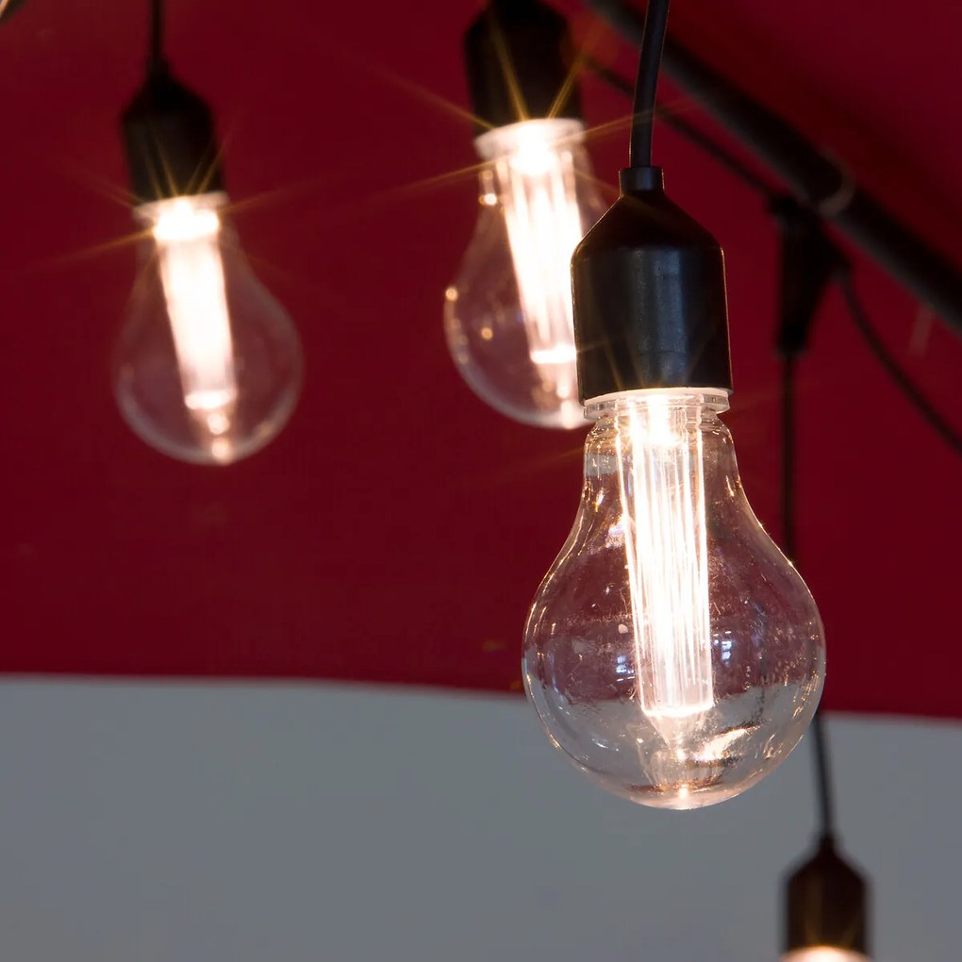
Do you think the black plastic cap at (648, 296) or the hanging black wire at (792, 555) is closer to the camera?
The black plastic cap.

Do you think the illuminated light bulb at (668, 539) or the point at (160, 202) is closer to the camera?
The illuminated light bulb at (668, 539).

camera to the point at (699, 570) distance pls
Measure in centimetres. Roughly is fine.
49 cm.

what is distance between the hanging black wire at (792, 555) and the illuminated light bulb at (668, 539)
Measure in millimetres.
243 mm.

